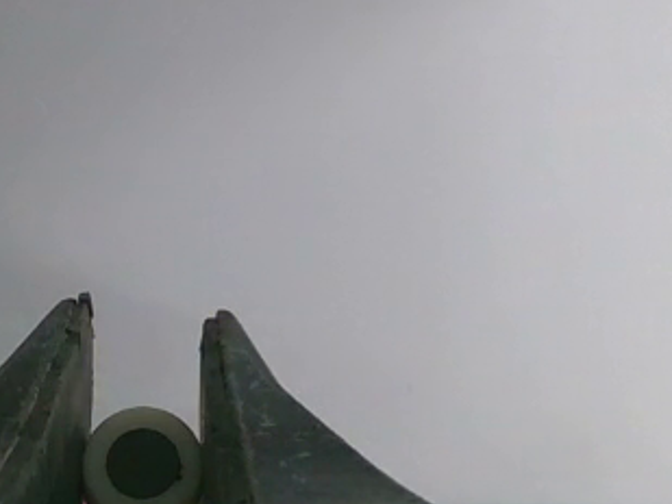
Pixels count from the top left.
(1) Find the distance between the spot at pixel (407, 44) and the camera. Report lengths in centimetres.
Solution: Around 76.7 centimetres.
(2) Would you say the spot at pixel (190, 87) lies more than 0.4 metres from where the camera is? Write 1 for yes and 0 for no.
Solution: 1
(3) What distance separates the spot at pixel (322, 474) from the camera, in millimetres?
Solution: Around 82 millimetres.
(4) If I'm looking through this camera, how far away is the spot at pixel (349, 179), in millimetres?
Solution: I'd estimate 787 millimetres.
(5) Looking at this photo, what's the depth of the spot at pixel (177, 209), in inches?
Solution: About 30.7 inches.
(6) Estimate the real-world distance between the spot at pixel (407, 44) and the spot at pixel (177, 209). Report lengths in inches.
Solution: My estimate is 9.1 inches.
